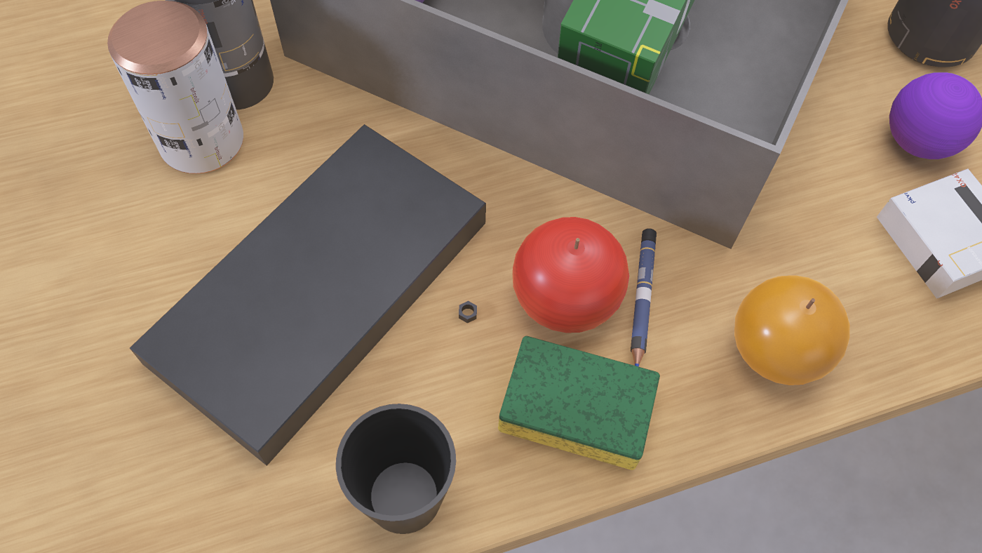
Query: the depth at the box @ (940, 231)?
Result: 654 millimeters
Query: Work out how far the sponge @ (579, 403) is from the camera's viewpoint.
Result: 582 millimeters
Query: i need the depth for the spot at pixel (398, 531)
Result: 553 millimeters
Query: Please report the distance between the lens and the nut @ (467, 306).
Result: 642 millimeters
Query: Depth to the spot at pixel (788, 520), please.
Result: 1243 millimeters
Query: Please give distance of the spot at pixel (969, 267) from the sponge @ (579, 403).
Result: 304 millimeters
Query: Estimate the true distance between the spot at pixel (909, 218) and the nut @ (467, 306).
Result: 331 millimeters
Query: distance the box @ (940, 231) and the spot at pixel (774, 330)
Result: 179 millimeters
